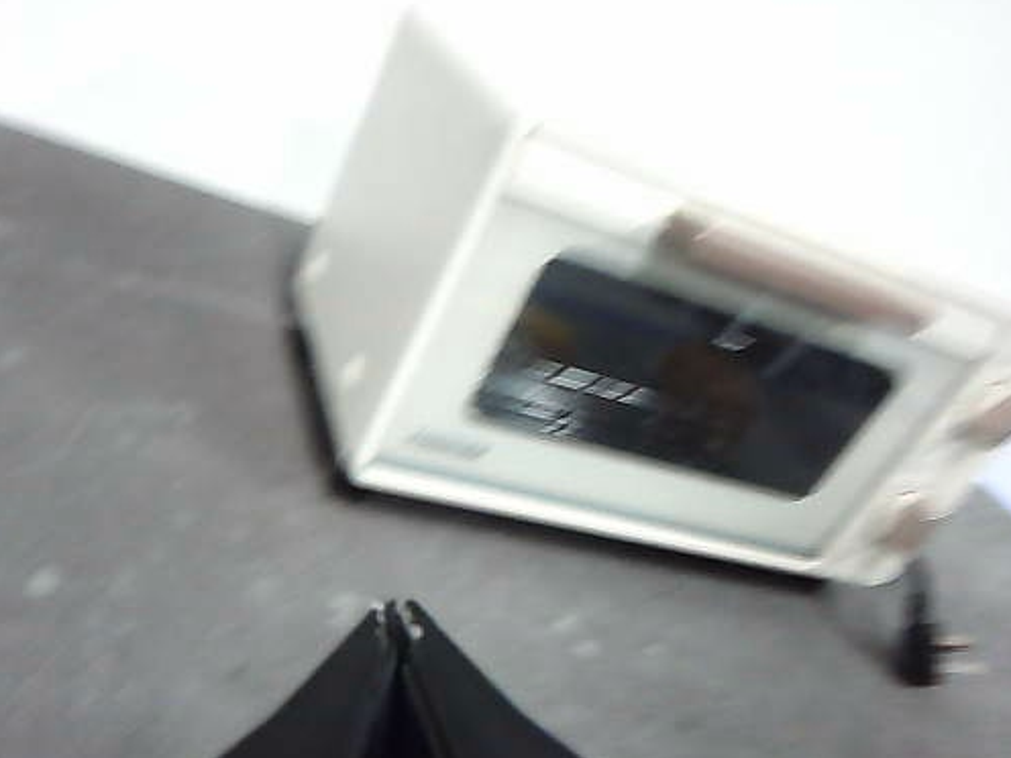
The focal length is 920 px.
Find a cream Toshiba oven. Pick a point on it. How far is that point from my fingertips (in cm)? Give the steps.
Where the fingertips would meet: pixel (403, 667), depth ≈ 12.3 cm
Cream Toshiba oven: pixel (559, 341), depth ≈ 41.5 cm
Forward = object depth - fingertip depth = 41.5 - 12.3 = 29.2 cm
Right of the fingertips ≈ 7.2 cm
Down from the fingertips ≈ -7.7 cm
Straight-line distance = √(forward² + right² + down²) = √(29.2² + 7.2² + (-7.7)²) = 31.0 cm
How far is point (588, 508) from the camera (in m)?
0.487
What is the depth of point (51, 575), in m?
0.348
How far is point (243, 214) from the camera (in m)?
0.755
